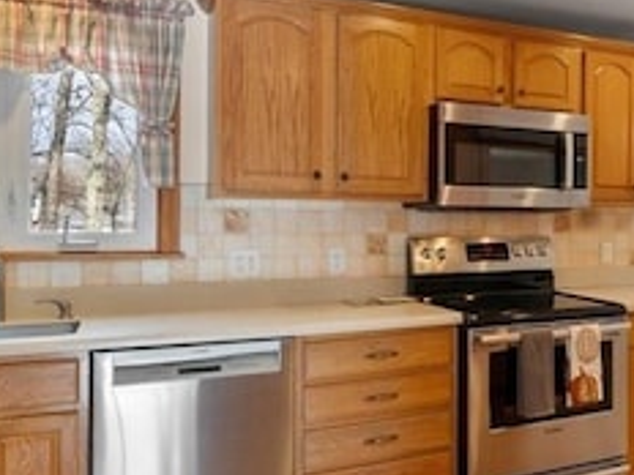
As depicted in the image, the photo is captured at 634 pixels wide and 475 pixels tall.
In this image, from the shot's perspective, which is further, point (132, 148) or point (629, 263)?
point (629, 263)

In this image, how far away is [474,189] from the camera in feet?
9.76

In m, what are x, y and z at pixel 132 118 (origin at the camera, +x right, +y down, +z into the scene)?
(-0.65, -0.46, 3.03)

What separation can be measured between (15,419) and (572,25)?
2760 mm

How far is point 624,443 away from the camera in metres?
2.90

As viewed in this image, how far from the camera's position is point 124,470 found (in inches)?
97.5

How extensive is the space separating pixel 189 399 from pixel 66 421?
33 centimetres

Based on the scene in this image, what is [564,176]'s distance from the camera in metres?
3.10

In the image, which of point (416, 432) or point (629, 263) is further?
point (629, 263)

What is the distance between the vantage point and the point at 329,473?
262 centimetres

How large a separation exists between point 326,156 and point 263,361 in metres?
0.82

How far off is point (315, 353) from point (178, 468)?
0.53 metres

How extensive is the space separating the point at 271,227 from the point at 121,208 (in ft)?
1.80

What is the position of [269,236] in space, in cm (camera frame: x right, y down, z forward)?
(-16, -1, 313)

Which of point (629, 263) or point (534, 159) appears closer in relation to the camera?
point (534, 159)

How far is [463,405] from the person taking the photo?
8.99ft

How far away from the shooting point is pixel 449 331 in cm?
274

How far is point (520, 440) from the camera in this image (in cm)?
275

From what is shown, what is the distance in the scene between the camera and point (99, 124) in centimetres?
302

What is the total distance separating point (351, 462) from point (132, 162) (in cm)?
140

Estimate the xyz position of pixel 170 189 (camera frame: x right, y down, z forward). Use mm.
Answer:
(-511, -188, 3028)
